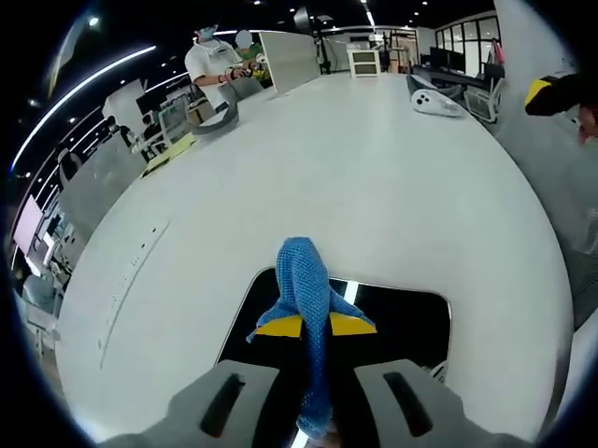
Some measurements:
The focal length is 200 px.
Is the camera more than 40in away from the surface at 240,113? Nope
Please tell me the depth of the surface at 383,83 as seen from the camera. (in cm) Roughly 68.5cm.
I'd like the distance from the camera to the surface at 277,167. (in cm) 28.5cm or so.
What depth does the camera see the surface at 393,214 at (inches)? That's 7.2in.
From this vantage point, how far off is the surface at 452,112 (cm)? I'd estimate 33.3cm.
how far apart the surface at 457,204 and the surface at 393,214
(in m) Around 0.081m, point to point.
